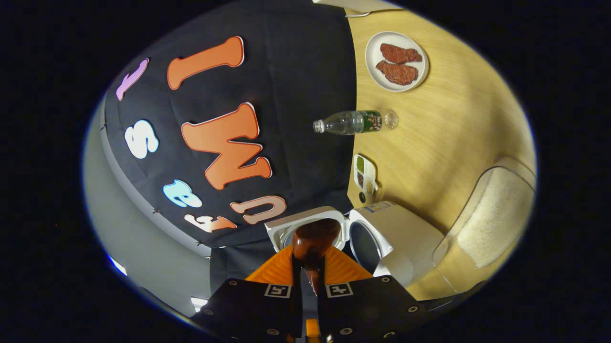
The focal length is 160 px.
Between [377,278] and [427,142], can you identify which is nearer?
[377,278]

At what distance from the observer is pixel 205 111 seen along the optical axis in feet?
1.314

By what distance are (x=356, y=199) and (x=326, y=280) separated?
2.547ft

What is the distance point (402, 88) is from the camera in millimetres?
241

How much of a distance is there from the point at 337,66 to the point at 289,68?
166 mm

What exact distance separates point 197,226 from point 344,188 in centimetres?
97.4

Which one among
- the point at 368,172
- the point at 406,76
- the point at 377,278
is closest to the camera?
the point at 377,278

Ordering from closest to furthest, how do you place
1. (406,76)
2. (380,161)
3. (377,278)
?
(377,278) → (406,76) → (380,161)

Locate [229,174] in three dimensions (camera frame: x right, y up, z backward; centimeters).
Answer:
(-33.1, 0.3, -59.9)

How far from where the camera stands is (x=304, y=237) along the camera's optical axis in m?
0.092

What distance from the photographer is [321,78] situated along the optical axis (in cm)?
42.2

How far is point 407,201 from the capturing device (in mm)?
382

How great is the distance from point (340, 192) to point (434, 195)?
23.36 inches

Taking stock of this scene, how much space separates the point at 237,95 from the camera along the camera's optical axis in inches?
15.82

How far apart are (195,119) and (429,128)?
69.4 centimetres

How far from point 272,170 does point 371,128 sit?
17.81 inches

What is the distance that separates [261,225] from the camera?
2.874 ft

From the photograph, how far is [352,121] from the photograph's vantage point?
1.025ft

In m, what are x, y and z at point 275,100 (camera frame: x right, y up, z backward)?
(-0.104, 0.285, -0.450)

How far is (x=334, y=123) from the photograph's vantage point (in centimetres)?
31.8

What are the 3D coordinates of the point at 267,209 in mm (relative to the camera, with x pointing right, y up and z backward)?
(-213, -218, -803)

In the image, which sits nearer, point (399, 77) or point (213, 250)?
point (399, 77)

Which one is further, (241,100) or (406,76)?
(241,100)
